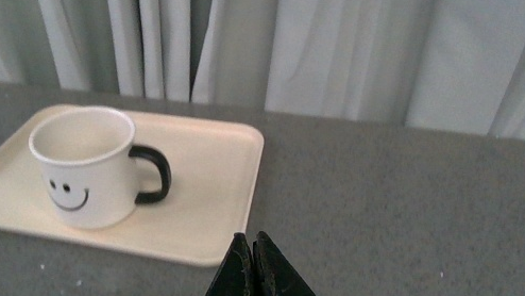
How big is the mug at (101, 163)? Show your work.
Actual size ≈ 11.9 cm
Opposite edges: (76, 107), (125, 216)
Apparent size = √((125 - 76)² + (216 - 107)²) = 120 px
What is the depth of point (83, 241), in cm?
39.2
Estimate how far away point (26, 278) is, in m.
0.367
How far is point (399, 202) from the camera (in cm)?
44.7
